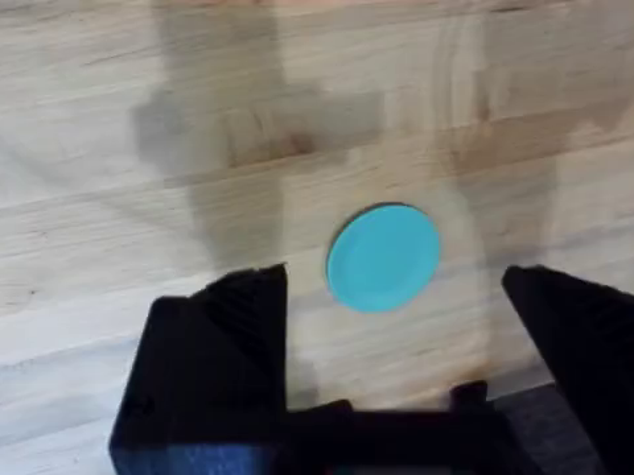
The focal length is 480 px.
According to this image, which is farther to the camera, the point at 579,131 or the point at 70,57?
the point at 579,131

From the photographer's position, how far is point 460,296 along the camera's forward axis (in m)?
0.528

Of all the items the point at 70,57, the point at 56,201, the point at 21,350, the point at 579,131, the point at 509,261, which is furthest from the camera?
the point at 509,261

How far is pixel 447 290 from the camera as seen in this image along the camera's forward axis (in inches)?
20.44

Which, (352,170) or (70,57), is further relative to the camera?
(352,170)

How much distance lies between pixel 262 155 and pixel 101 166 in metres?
0.126

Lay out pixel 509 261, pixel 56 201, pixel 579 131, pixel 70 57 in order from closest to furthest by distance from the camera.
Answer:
pixel 70 57, pixel 56 201, pixel 579 131, pixel 509 261

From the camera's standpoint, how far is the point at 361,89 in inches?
15.66

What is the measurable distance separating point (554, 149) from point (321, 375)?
1.070ft

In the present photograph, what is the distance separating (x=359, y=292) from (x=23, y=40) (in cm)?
34.5

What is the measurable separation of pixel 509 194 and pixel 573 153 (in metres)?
0.075

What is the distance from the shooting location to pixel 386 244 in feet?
1.524

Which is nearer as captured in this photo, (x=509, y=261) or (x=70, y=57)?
(x=70, y=57)

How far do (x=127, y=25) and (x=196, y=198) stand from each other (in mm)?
136

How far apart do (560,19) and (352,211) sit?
0.240m

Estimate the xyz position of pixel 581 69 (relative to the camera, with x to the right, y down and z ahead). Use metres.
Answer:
(0.239, -0.152, 0.453)

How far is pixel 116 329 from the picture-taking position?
422mm

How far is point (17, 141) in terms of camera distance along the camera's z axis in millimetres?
335

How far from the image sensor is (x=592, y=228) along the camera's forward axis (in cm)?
54.4

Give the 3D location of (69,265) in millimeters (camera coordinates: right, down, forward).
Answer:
(-204, 23, 384)

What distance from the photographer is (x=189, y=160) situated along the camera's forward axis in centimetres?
37.9

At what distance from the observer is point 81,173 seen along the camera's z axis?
357 millimetres

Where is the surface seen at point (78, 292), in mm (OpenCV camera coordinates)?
(-202, 47, 396)
